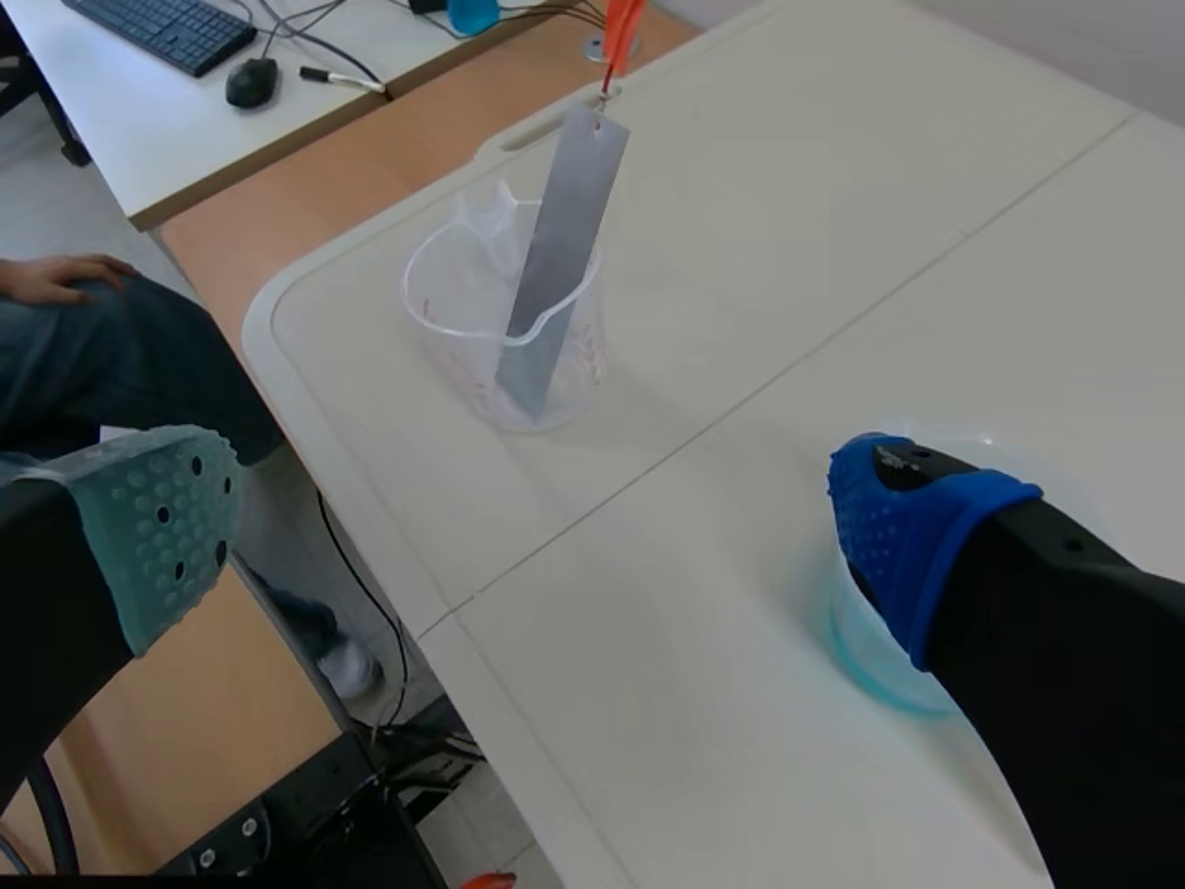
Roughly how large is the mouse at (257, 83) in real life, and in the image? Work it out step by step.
Real size ≈ 6.1 cm
Endpoints: (226, 83), (276, 83)
Size in the image = 276 - 226 = 50 px
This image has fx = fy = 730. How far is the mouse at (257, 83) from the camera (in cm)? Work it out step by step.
Depth = focal length × real size / size in the image = 730 × 6.1 / 50 = 89.1 cm
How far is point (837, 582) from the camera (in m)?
0.296
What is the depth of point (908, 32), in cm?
51.9
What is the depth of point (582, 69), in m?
0.908
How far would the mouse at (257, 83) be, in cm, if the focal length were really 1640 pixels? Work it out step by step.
Depth = focal length × real size / size in the image = 1640 × 6.1 / 50 = 200.1 cm
